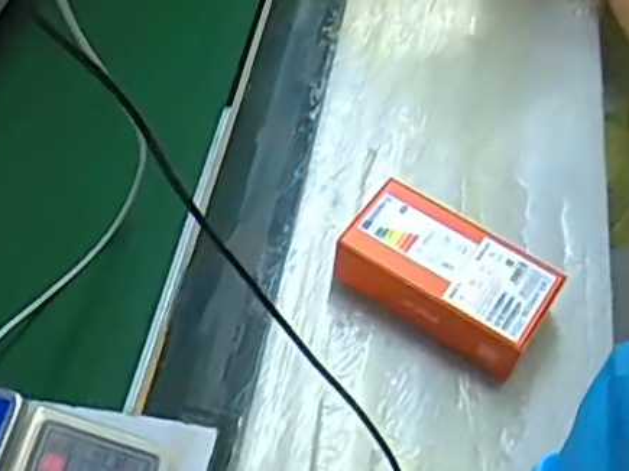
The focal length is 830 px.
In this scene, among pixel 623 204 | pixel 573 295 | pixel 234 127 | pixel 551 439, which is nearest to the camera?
pixel 551 439

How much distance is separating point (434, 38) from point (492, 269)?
14.73 inches

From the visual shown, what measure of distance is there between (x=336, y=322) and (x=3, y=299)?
0.278 meters

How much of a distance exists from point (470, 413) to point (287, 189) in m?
0.283

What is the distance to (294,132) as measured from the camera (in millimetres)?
859

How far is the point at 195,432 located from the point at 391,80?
47.3 cm

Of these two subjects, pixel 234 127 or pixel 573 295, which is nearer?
pixel 573 295

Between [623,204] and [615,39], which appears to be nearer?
[615,39]

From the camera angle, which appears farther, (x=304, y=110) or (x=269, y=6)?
(x=269, y=6)

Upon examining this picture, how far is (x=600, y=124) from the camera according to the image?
1.053m

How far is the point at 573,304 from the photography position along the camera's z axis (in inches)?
29.93

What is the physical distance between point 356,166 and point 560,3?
0.331 metres

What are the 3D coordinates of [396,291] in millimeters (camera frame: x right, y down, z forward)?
(70, 47, 702)

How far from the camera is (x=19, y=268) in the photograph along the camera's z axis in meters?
0.666

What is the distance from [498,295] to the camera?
2.260 ft

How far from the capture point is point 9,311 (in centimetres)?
67.8

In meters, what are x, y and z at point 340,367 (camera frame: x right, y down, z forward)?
(0.022, 0.112, 0.701)

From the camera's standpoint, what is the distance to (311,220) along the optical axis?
2.605 ft

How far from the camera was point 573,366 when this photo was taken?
720 mm

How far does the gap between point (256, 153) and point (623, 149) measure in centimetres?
50.6

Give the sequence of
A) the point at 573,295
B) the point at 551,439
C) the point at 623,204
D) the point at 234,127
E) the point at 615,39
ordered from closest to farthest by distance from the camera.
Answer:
the point at 551,439, the point at 573,295, the point at 234,127, the point at 615,39, the point at 623,204

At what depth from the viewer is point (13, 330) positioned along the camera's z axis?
2.260 feet

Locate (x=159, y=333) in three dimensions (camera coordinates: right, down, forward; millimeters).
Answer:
(-135, 85, 724)
